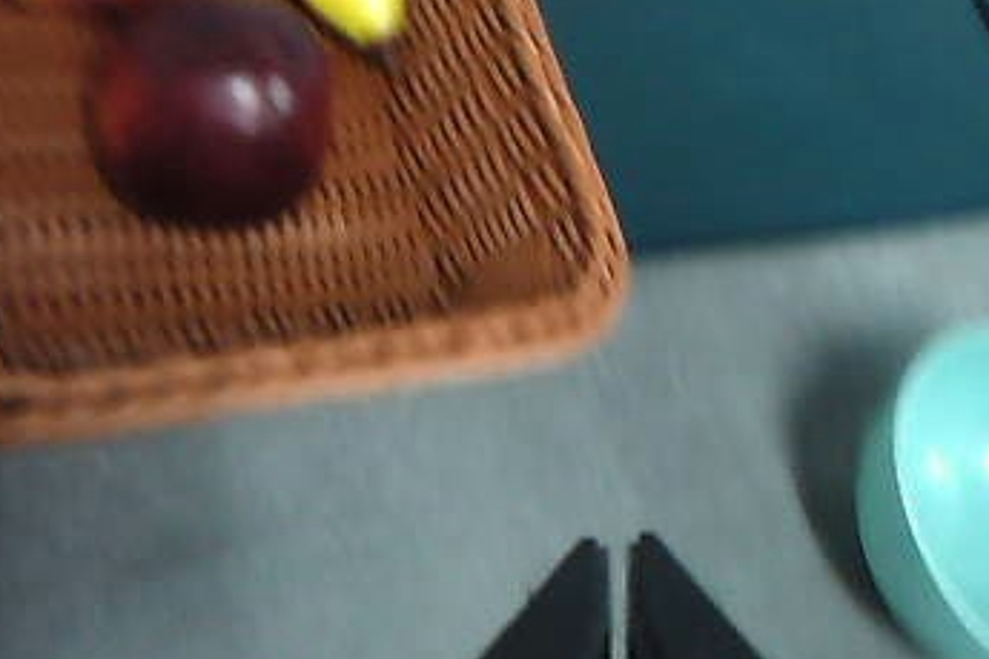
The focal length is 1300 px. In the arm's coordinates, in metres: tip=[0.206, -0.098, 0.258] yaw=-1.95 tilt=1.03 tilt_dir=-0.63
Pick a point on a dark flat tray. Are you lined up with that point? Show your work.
Dark flat tray: at (786, 61)
Going straight down, the gripper lands: below the image
Offset right in the image: about 0.161 m
Offset up in the image: about 0.326 m
Image right, in the arm's axes = (cos(yaw), sin(yaw)) = (cos(-1.95), sin(-1.95)) = (-0.370, -0.929)
Image up, in the arm's axes = (-sin(yaw), cos(yaw)) = (0.929, -0.370)
Move = offset right * image right + offset up * image up = 0.161 * (-0.370, -0.929) + 0.326 * (0.929, -0.370) = (0.243, -0.270) m
Goal = tip + move = (0.206, -0.098) + (0.243, -0.270) = (0.449, -0.368) m
Distance to move = sqrt(0.243^2 + (-0.270)^2) = 0.363 m
Lined up (within 0.02 m)? 0.363 >= 0.02, so no
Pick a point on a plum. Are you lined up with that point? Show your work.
Plum: at (213, 107)
Going straight down, the gripper lands: below the image
Offset right in the image: about -0.049 m
Offset up in the image: about 0.182 m
Image right, in the arm's axes = (cos(yaw), sin(yaw)) = (cos(-1.95), sin(-1.95)) = (-0.370, -0.929)
Image up, in the arm's axes = (-sin(yaw), cos(yaw)) = (0.929, -0.370)
Move = offset right * image right + offset up * image up = -0.049 * (-0.370, -0.929) + 0.182 * (0.929, -0.370) = (0.187, -0.022) m
Goal = tip + move = (0.206, -0.098) + (0.187, -0.022) = (0.393, -0.120) m
Distance to move = sqrt(0.187^2 + (-0.022)^2) = 0.188 m
Lined up (within 0.02 m)? 0.188 >= 0.02, so no
